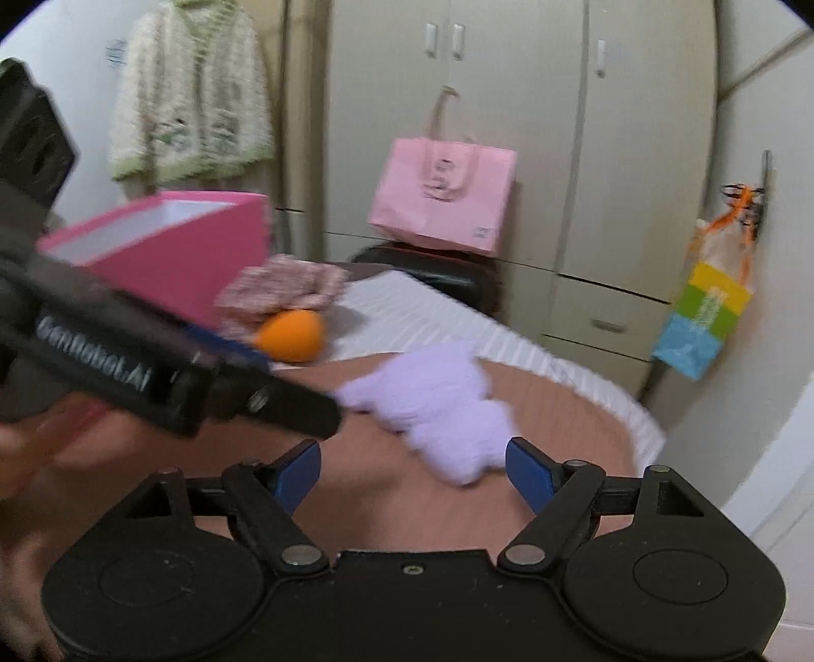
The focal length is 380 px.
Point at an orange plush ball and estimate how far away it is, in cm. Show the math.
Location: (292, 336)
Edges: (290, 310), (290, 362)
Span in pixels = 362 − 310 = 52 px
Physical span ≈ 3.9 cm
Distance from the camera = focal length × physical span ÷ span in pixels = 380 × 3.9 ÷ 52 = 28.5 cm
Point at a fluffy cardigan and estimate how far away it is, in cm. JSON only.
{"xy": [193, 113], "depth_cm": 80.9}
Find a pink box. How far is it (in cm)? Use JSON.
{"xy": [173, 249], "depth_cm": 24.3}
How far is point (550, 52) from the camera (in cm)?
63.4
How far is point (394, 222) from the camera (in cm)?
86.4
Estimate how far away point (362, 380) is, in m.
0.242
